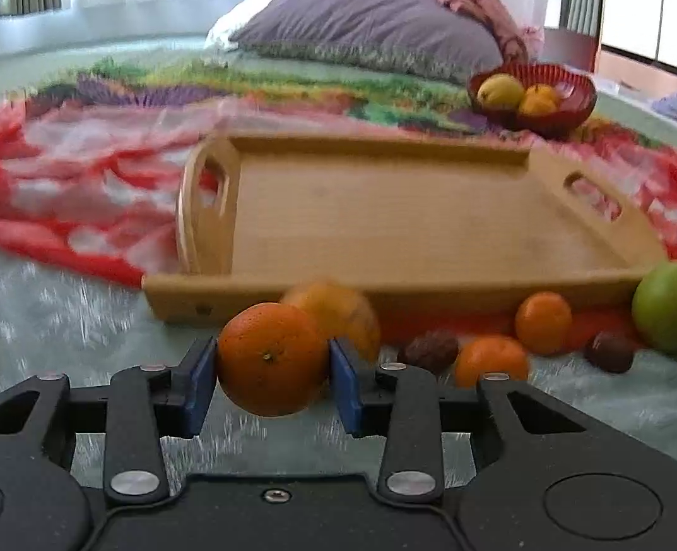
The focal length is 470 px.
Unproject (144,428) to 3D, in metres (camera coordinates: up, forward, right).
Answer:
(-0.027, 0.075, -0.033)

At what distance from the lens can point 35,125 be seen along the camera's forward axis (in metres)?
0.472

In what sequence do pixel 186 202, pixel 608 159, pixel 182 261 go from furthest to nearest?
pixel 608 159, pixel 186 202, pixel 182 261

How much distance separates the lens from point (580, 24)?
153.4cm

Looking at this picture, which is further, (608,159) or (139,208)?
(608,159)

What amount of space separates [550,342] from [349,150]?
27.9cm

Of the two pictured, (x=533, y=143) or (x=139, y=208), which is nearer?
(x=139, y=208)

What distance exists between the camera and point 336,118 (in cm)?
56.1

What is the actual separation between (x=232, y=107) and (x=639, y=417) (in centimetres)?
49.3

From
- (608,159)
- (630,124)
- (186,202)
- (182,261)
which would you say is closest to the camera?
(182,261)

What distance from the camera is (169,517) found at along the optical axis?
5.4 centimetres

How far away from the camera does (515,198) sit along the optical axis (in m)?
0.397

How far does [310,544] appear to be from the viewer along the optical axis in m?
0.052

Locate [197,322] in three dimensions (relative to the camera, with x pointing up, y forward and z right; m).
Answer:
(-0.025, 0.231, -0.071)

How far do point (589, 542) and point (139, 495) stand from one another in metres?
0.062

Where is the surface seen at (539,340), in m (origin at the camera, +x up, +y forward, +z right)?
(-0.036, 0.236, 0.108)

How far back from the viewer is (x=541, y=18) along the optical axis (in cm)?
159.3

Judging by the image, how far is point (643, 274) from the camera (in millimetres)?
267

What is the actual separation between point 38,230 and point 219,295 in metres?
0.160

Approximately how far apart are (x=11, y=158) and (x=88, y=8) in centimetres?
148.5

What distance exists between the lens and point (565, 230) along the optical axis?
0.354 m

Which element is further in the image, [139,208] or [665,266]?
[139,208]

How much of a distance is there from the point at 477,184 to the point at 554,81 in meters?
0.451
